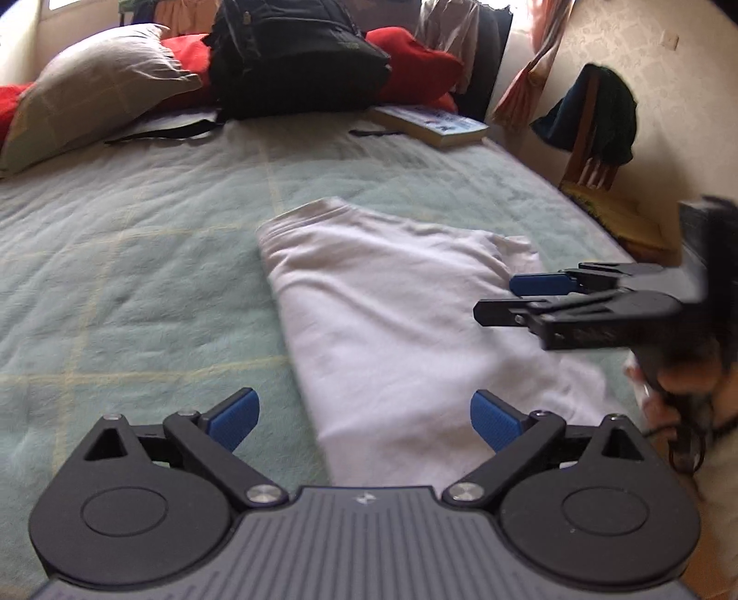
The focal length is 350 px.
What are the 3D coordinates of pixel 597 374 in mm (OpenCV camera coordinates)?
(201, 53, 245)

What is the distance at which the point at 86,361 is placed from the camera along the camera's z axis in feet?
0.57

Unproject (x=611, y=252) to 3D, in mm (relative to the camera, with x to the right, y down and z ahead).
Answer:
(425, -103, 477)

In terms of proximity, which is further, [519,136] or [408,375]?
[519,136]

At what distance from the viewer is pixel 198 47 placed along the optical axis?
0.63 metres

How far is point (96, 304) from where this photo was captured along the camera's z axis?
8.05 inches

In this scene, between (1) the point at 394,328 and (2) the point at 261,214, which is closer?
(1) the point at 394,328

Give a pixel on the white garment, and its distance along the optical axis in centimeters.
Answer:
(392, 315), 22.9 centimeters

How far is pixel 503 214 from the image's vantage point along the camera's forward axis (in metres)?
0.44

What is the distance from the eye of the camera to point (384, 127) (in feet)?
2.04

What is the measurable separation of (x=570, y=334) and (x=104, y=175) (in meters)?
0.54

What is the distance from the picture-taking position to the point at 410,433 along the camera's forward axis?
0.563 ft

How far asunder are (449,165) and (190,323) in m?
0.49

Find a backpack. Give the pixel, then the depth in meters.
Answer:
[294,50], 0.450 meters

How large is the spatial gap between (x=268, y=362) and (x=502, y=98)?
2.23 metres

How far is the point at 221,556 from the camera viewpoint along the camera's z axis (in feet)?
0.14

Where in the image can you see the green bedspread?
[137, 276]

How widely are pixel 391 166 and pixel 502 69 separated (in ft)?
6.67

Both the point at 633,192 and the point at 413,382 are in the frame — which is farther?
the point at 633,192

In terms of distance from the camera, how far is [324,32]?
48.1 cm
